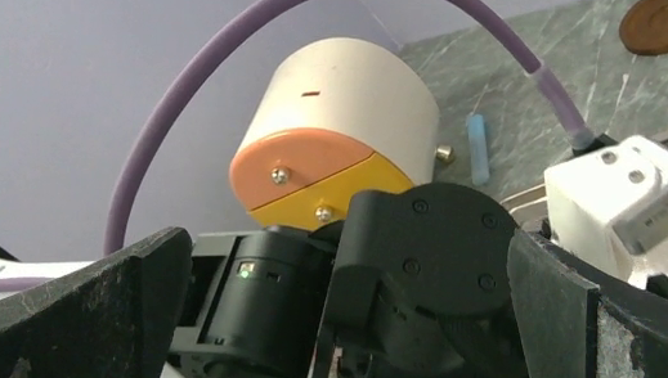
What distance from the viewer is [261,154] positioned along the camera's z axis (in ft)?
2.095

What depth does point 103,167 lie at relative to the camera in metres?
0.814

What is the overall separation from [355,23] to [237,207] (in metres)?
0.425

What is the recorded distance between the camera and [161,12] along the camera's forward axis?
2.810 feet

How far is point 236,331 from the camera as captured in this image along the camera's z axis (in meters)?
0.248

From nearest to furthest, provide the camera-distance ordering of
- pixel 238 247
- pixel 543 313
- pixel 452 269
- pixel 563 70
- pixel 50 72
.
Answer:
pixel 543 313, pixel 452 269, pixel 238 247, pixel 563 70, pixel 50 72

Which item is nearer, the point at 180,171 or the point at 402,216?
the point at 402,216

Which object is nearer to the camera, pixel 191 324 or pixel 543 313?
pixel 543 313

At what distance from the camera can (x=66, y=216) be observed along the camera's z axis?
788 mm

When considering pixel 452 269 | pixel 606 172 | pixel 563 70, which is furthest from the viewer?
pixel 563 70

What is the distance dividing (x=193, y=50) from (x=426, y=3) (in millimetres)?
409

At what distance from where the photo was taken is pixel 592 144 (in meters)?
0.253

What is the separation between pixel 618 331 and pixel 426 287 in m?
0.111

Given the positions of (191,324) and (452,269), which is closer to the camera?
(452,269)

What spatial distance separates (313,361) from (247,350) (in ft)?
0.100

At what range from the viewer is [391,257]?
0.198 m

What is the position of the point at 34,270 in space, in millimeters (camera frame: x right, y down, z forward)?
(-175, 48, 339)

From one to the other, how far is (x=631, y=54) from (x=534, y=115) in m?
0.135

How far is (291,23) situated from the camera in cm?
96.5

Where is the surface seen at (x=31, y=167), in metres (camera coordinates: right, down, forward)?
(-0.401, -0.029, 0.764)

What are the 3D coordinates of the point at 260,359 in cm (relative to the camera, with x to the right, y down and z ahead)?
(-3.1, 7.3, 24.2)

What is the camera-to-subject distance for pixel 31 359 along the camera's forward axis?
0.084m
